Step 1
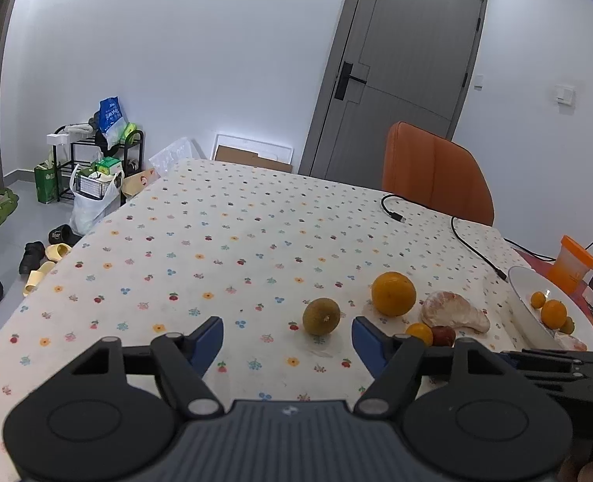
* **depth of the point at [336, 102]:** 1524 millimeters
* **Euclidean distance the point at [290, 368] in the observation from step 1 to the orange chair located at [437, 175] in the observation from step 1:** 729 millimeters
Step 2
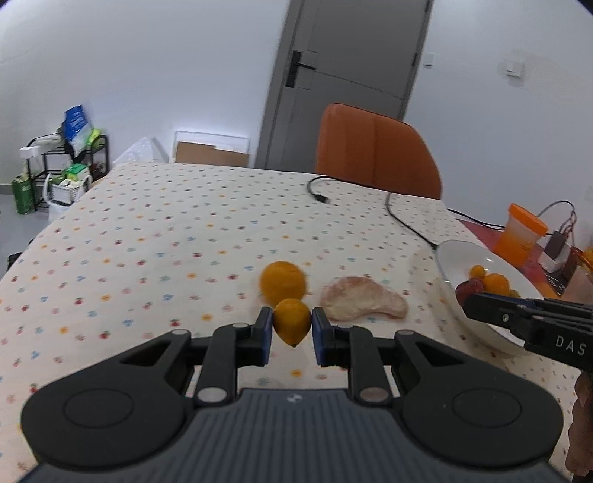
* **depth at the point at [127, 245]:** 245 millimeters
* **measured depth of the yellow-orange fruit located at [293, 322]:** 132 millimeters
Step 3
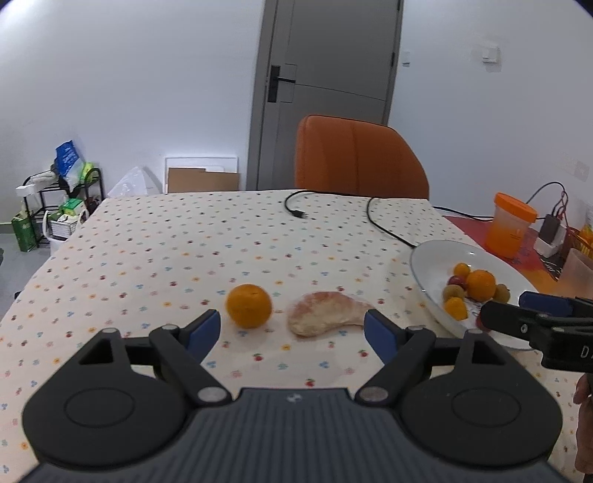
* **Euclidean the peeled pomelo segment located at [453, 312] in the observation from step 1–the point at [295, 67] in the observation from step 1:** 1588 millimeters
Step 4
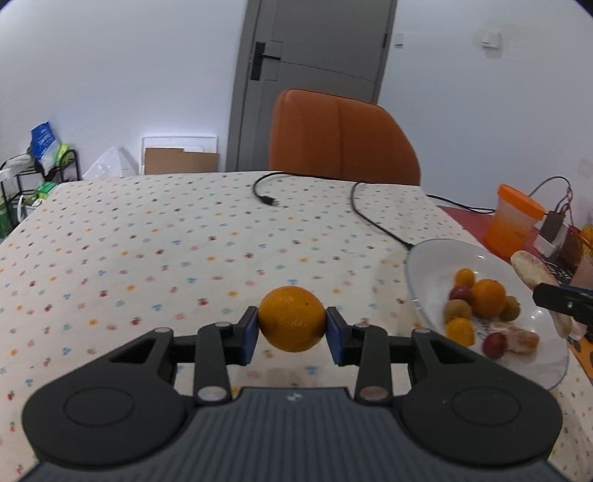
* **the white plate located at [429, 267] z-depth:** 260 millimeters
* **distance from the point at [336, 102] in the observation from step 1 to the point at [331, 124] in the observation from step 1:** 133 millimeters
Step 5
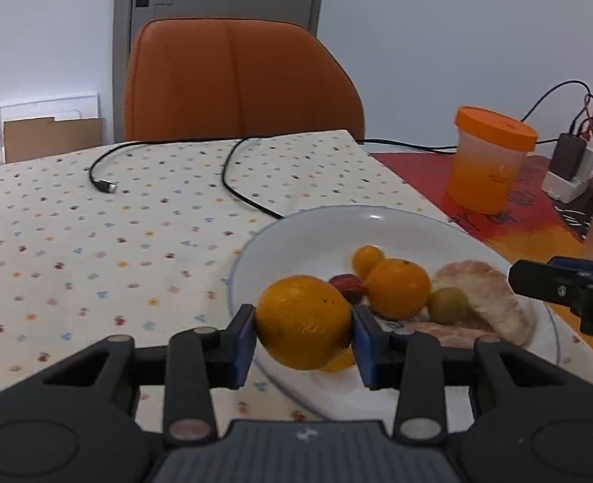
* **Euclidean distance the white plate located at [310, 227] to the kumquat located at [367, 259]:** 47 millimeters
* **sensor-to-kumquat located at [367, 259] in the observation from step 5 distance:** 277 millimeters
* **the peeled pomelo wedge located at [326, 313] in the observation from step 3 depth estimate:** 242 millimeters
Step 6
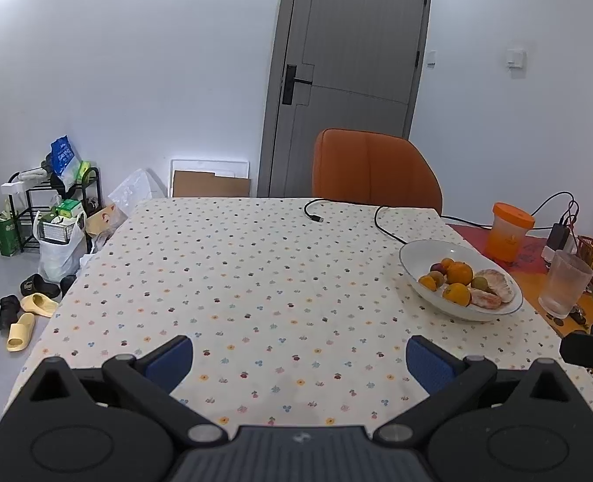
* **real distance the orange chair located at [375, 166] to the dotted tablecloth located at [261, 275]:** 621 millimeters
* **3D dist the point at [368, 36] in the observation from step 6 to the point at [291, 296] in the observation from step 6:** 1786 millimeters
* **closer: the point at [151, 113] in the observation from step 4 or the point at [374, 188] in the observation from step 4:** The point at [374, 188] in the observation from step 4
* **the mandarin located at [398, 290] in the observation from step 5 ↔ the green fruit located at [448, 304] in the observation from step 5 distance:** 37 millimeters
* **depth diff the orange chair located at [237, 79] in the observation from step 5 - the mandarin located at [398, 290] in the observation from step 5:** 400 millimeters
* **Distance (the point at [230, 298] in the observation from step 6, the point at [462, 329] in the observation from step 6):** 302 millimeters
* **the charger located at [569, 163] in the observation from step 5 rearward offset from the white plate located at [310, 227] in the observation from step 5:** 196 millimeters
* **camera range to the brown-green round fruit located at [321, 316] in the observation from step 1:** 190 millimeters
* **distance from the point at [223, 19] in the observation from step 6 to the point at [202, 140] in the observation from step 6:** 722 millimeters
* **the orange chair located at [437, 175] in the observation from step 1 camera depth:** 725 millimeters
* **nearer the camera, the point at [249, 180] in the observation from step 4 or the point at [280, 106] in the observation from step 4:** The point at [249, 180] in the observation from step 4
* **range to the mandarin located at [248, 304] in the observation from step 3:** 220 millimeters
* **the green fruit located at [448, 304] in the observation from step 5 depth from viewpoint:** 245 millimeters
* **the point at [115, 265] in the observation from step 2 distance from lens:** 219 millimeters
